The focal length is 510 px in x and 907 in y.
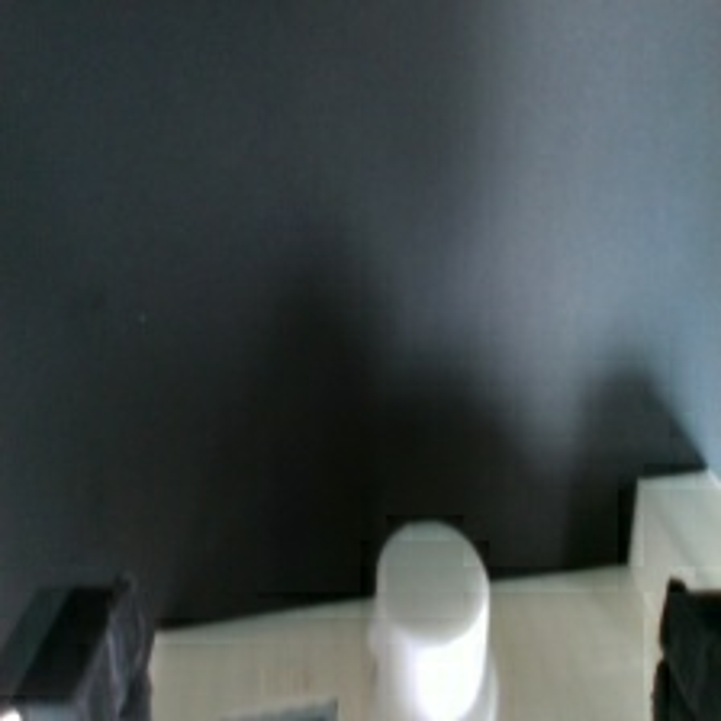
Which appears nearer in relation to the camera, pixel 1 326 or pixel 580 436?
pixel 1 326

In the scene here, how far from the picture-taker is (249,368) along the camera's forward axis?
4.39 inches

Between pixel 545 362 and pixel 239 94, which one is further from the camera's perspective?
pixel 545 362

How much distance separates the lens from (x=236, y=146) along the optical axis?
0.101m

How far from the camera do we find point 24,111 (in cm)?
9.5

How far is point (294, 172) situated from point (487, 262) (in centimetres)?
4.3

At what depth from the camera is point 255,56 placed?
98 millimetres

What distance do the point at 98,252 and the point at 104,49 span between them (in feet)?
0.074

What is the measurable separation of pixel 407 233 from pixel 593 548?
71 mm

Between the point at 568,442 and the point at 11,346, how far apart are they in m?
0.125

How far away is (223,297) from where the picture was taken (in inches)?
4.23

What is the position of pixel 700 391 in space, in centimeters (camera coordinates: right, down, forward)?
(8.3, 0.5, 12.6)

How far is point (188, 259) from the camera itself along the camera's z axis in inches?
4.13

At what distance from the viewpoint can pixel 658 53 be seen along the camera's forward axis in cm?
10.7

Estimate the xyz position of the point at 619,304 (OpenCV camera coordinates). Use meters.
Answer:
(0.059, -0.007, 0.119)

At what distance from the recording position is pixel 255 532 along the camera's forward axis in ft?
0.396

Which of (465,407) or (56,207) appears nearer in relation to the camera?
(56,207)

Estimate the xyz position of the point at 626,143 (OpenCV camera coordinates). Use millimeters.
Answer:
(56, -26, 110)

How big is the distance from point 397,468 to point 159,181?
63 millimetres

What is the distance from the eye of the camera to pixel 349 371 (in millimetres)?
115

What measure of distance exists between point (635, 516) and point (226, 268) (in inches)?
4.18
